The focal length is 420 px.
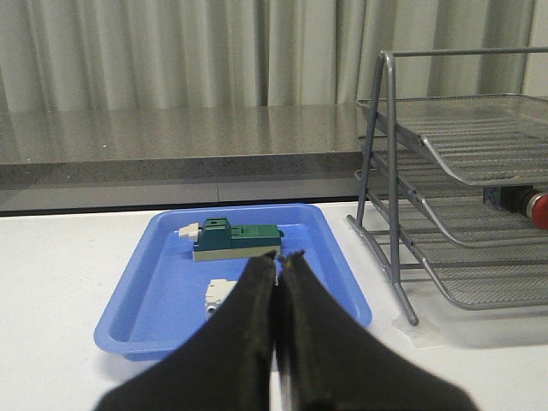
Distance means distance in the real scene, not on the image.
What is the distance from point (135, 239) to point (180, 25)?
0.783 metres

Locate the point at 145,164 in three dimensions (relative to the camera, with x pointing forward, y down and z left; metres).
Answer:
(0.719, -0.037, 0.221)

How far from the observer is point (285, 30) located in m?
1.209

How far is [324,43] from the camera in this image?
119.9 cm

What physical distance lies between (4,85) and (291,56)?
81.9 centimetres

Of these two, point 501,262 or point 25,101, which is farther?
point 25,101

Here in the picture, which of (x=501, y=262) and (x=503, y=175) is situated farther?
(x=501, y=262)

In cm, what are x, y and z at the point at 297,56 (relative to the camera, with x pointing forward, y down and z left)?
(122.2, -37.6, -6.6)

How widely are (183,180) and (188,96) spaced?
0.599m

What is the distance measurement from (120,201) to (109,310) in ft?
1.170

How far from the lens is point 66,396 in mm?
358

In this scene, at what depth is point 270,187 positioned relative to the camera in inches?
29.70

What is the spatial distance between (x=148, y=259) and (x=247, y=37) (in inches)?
32.83

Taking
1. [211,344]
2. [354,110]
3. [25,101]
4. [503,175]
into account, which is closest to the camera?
[211,344]

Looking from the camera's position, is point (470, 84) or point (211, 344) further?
point (470, 84)

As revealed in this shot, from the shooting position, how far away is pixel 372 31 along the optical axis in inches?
46.98

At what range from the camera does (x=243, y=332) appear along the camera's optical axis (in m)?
0.078

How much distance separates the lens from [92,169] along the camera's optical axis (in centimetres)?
71.6

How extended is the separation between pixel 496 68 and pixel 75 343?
1300 mm

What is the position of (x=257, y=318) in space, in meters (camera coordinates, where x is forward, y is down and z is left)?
(0.085, 0.026, 0.004)

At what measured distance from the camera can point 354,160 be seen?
737 millimetres

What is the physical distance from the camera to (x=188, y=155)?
73.2 cm

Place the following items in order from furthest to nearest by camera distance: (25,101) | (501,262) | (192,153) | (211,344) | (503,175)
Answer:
(25,101)
(192,153)
(501,262)
(503,175)
(211,344)
